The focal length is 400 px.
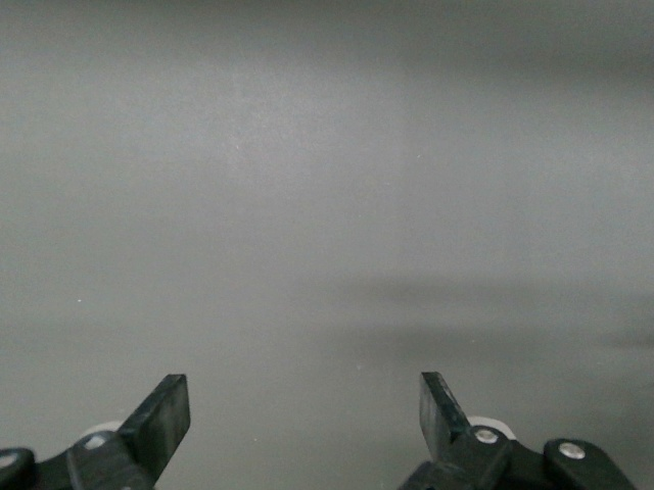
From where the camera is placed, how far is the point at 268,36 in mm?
479

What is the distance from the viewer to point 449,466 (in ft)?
0.291

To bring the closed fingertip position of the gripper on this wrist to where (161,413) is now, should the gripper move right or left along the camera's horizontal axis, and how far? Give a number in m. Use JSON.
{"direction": "left", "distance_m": 0.044}

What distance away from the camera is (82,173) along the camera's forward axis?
0.506 m

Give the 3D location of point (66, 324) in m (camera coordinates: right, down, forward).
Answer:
(-0.359, 0.102, 0.535)

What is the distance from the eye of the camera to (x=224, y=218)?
1.676ft

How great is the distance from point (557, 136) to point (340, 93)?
274 mm

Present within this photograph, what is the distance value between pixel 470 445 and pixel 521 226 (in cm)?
46.1

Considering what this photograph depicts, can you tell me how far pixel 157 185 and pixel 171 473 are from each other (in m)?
0.408

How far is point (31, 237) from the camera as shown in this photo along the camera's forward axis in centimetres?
51.9

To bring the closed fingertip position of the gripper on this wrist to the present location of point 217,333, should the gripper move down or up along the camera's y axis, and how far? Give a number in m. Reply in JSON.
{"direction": "down", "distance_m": 0.051}

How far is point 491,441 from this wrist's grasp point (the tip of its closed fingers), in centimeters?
8.2

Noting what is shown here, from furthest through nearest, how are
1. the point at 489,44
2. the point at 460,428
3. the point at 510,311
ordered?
the point at 510,311, the point at 489,44, the point at 460,428

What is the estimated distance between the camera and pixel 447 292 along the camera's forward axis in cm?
51.9

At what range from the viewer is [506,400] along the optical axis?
0.538 metres

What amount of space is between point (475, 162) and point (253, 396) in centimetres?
42.7

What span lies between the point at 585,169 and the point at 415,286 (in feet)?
0.845

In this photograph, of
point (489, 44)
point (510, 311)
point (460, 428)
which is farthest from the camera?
point (510, 311)

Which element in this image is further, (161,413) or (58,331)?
(58,331)

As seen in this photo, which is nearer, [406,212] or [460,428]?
[460,428]

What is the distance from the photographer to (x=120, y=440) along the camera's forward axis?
108mm

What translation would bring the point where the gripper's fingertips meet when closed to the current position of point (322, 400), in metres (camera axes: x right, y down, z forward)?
(0.000, 0.146, 0.379)

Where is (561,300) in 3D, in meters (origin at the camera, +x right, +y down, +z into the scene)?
(0.305, 0.068, 0.518)

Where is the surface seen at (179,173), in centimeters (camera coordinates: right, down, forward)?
(-19.2, -9.8, 50.4)

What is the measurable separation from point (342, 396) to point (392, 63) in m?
0.437

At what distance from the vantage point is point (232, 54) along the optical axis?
48.2 cm
